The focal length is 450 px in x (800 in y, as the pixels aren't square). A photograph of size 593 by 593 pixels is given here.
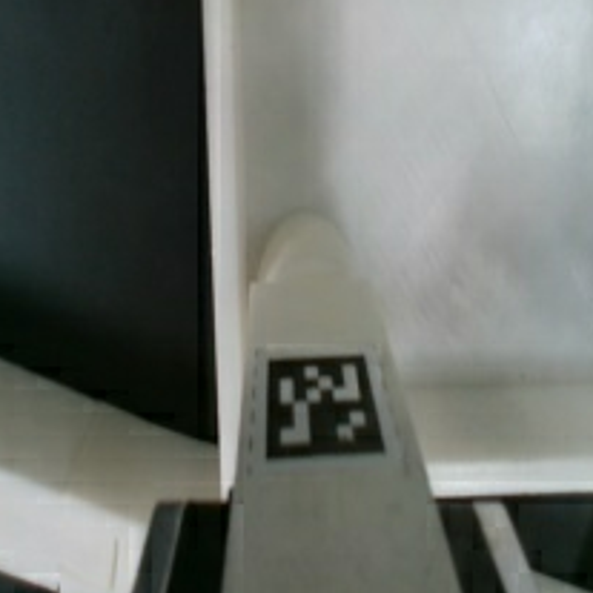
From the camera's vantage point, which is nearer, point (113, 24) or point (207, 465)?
point (113, 24)

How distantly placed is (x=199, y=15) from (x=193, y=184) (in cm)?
2.8

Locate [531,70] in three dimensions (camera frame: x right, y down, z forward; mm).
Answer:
(69, -37, 134)

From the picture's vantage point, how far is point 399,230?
14.3 centimetres

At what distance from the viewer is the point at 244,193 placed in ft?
0.449

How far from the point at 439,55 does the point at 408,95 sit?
0.011 meters

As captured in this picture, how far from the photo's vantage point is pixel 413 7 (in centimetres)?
12.8

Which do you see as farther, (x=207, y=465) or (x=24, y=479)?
(x=207, y=465)

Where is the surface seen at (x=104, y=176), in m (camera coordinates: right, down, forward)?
(-0.059, -0.021, 0.139)

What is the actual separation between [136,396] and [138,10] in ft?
0.233

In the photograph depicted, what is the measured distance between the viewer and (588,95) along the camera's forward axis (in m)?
0.136

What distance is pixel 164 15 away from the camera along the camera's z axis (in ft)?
0.426

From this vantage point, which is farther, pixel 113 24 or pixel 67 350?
pixel 67 350

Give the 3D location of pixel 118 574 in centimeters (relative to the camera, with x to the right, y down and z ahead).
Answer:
(-5.3, 4.6, 13.5)

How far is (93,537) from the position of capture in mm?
132

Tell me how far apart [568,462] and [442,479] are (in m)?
0.049

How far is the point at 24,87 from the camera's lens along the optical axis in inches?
5.21

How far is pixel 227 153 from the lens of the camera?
13.4cm

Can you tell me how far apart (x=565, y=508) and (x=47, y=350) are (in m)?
0.187

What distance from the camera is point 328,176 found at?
138 millimetres

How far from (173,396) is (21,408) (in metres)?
0.046
